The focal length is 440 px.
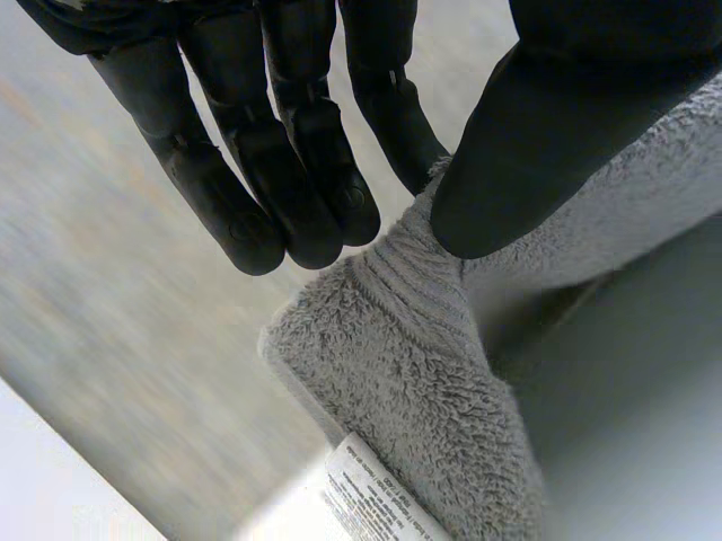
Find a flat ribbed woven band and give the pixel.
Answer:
(412,282)

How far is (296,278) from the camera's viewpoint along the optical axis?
530 mm

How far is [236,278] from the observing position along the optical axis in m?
0.520
